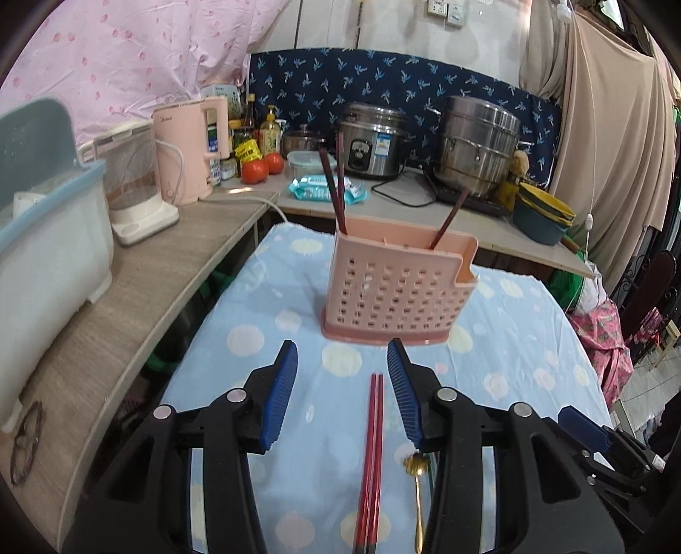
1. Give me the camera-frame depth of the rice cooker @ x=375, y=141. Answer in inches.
Its depth is about 30.0 inches.
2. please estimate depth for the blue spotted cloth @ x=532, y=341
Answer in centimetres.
The blue spotted cloth @ x=532, y=341 sits about 36.6 centimetres away.
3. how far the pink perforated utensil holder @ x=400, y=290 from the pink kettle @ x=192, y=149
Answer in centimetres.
Around 52.5 centimetres.
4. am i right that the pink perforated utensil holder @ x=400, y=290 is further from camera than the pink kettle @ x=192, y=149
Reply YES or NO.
NO
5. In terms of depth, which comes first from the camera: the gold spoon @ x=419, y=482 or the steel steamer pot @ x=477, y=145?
Looks like the gold spoon.
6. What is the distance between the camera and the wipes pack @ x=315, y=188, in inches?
25.0 inches from the camera.
